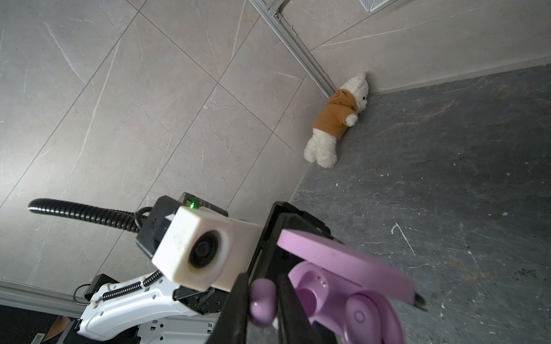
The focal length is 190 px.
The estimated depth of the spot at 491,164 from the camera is 34.9 cm.
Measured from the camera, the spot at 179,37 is 55.9 cm away.
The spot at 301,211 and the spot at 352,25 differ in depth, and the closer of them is the spot at 301,211.
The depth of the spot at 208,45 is 59.4 cm.
